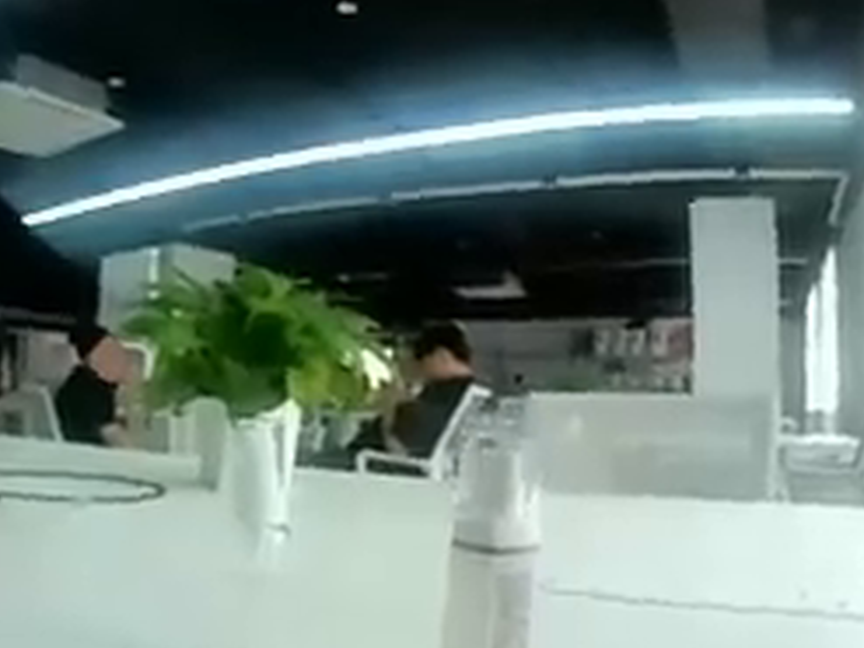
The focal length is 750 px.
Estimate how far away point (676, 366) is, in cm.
527.7
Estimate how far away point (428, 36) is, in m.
3.25
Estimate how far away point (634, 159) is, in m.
4.57
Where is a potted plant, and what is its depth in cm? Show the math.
Position in the image: (257, 345)
Endpoints: (137, 315), (299, 419)
Apparent size = √((299 - 137)² + (419 - 315)²) = 193 px
Real size ≈ 26.2 cm
Distance from the camera = focal length × real size / apparent size = 750 × 26.2 / 193 = 101.8 cm
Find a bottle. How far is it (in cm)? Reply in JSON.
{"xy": [498, 492], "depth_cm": 27.5}
